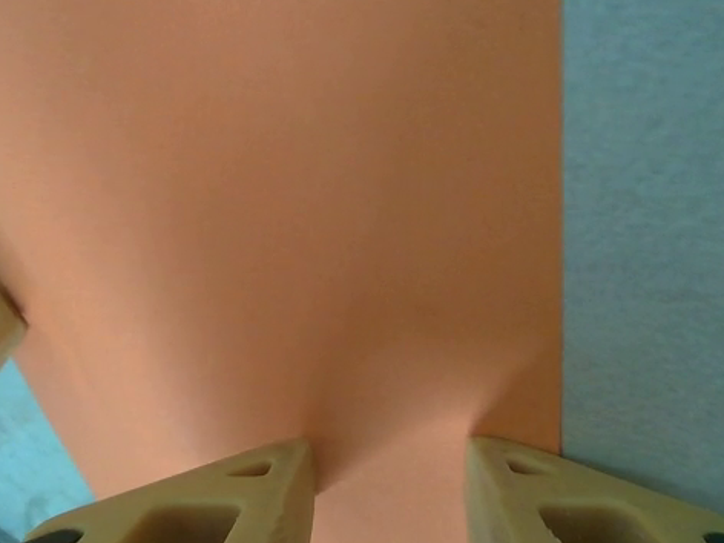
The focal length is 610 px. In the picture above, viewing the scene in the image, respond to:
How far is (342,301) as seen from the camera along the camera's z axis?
0.09 metres

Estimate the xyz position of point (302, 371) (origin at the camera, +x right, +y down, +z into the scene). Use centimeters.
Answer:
(-1.0, 1.6, 10.0)

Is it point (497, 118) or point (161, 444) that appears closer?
point (497, 118)

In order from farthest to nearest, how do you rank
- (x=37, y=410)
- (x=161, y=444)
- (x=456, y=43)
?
(x=37, y=410) > (x=161, y=444) > (x=456, y=43)

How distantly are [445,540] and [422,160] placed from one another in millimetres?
66

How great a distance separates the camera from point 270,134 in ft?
0.25

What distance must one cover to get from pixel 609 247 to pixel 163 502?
59 millimetres

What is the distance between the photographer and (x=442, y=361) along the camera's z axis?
80mm

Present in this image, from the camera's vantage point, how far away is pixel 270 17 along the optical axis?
6.7cm

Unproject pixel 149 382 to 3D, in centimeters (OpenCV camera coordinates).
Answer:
(-4.9, 2.5, 14.2)

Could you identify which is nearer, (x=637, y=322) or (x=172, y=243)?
(x=637, y=322)

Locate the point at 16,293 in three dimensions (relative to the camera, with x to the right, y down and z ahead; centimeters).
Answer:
(-9.4, 0.6, 16.8)

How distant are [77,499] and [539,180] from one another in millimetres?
267

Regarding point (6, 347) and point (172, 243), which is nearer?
point (172, 243)

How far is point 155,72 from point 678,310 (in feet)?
0.24

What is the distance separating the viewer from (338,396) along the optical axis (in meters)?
0.10

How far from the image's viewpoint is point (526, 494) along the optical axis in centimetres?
7.2

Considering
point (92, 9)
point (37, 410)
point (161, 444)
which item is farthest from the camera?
point (37, 410)

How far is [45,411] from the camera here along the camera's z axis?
0.707 feet

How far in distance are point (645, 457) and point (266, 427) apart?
0.07 meters

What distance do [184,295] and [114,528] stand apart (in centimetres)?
4.9

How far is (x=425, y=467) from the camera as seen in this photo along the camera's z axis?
0.09 meters

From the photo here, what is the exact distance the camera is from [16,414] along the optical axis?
244 mm
